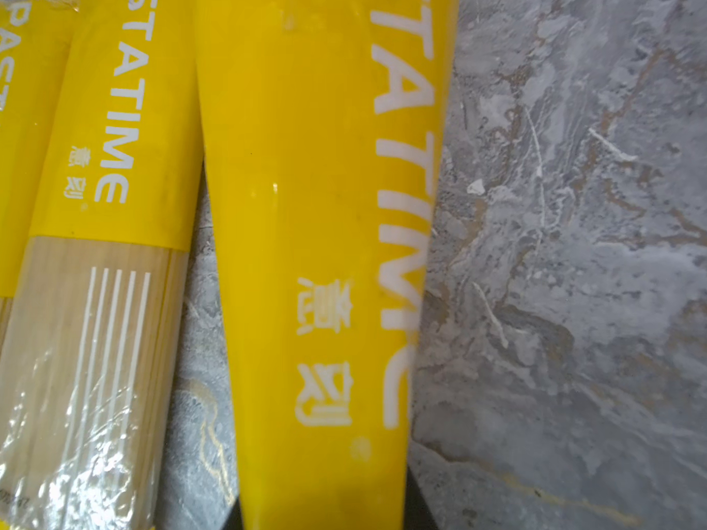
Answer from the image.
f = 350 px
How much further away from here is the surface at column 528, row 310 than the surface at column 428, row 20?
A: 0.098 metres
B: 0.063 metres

B

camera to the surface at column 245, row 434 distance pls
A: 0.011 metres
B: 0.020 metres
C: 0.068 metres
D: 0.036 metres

C

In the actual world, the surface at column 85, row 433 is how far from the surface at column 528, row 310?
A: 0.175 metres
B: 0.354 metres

A

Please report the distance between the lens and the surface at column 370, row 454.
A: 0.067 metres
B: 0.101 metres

A

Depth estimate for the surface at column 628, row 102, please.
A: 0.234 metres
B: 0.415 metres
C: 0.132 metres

C

